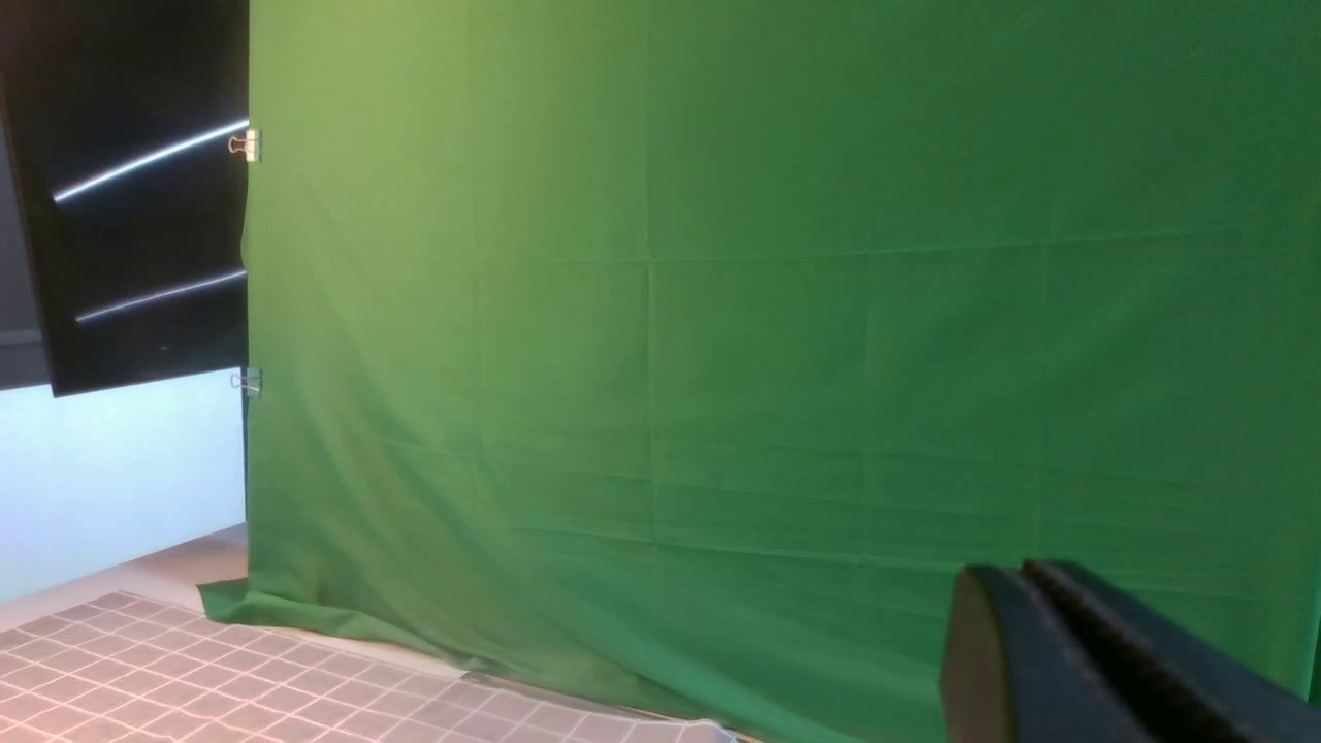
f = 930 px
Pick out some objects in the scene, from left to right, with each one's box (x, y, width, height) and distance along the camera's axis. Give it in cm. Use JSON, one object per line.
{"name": "black monitor", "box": [0, 0, 248, 396], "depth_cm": 102.3}
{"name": "green fabric backdrop", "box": [207, 0, 1114, 743], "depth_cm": 81.2}
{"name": "binder clip", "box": [230, 367, 32, 31], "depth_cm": 104.0}

